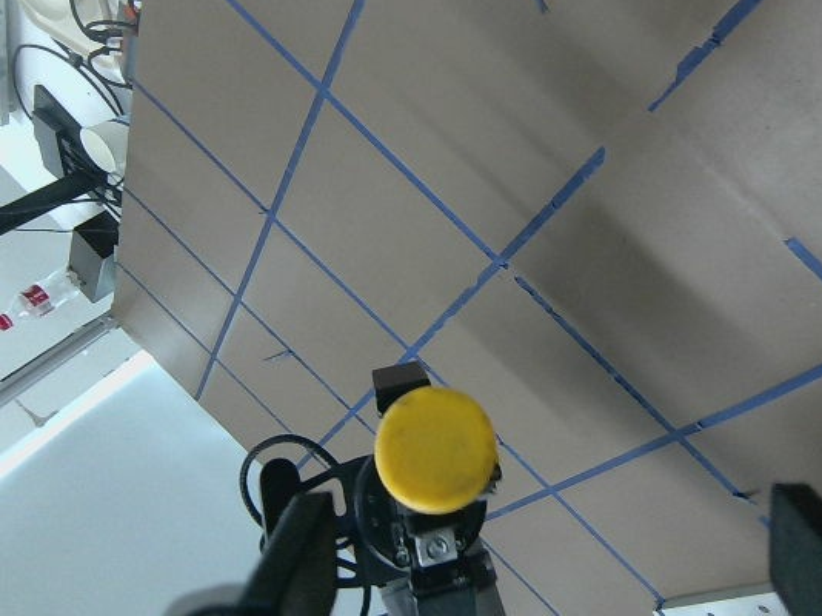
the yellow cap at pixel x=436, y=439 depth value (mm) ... 339
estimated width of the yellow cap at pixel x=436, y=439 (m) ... 0.06
